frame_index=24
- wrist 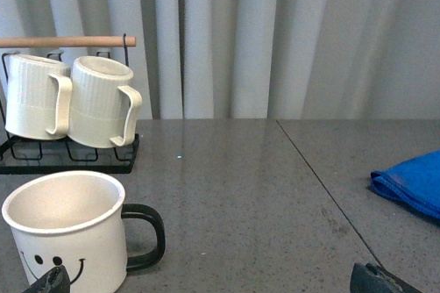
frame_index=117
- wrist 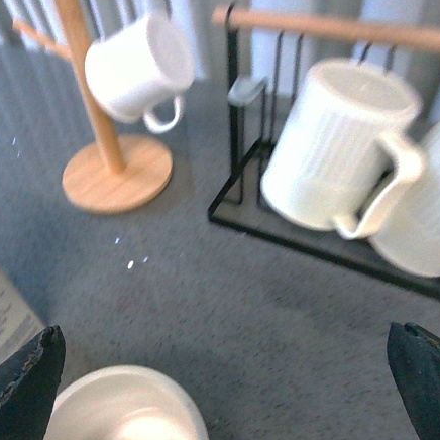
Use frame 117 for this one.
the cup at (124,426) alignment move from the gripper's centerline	2 inches left / 7 inches down
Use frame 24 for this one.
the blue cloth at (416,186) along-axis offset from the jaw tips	12 inches
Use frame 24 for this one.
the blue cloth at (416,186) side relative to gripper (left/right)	right
